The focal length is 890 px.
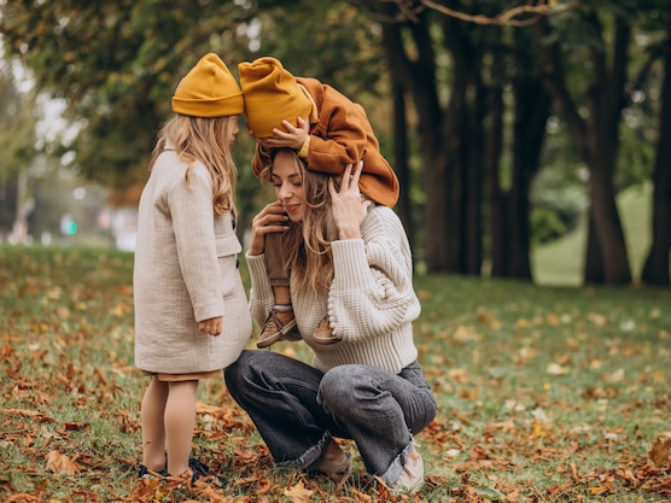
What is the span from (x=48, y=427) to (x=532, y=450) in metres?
2.76

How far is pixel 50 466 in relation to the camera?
3.71 m

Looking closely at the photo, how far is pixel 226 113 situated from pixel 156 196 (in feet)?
1.49

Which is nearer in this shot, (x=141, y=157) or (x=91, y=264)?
(x=91, y=264)

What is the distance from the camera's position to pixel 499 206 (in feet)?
56.7

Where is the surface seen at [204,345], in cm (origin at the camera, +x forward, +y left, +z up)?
(370, 55, -39)

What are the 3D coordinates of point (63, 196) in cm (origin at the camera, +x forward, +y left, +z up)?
(6476, 1988, 406)

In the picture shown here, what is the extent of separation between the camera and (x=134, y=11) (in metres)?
11.3

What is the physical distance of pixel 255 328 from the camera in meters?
8.56

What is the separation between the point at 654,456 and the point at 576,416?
4.41ft

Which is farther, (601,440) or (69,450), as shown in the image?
(601,440)

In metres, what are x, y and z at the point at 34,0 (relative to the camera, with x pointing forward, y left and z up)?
(10.12, 3.44, 2.86)

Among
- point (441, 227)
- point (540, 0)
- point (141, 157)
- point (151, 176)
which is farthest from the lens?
point (141, 157)

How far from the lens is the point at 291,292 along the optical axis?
4054 millimetres

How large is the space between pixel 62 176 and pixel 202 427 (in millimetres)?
56803

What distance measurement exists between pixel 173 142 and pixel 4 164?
604 inches

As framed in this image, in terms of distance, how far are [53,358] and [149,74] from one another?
22.7 feet

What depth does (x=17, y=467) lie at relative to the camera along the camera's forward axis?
11.8 ft

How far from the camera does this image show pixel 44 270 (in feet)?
35.6

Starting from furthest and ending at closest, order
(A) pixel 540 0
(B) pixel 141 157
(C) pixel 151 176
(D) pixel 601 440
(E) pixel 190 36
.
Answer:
(B) pixel 141 157, (E) pixel 190 36, (A) pixel 540 0, (D) pixel 601 440, (C) pixel 151 176

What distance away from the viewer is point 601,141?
565 inches

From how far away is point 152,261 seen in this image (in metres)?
3.65

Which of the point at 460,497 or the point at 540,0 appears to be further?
the point at 540,0
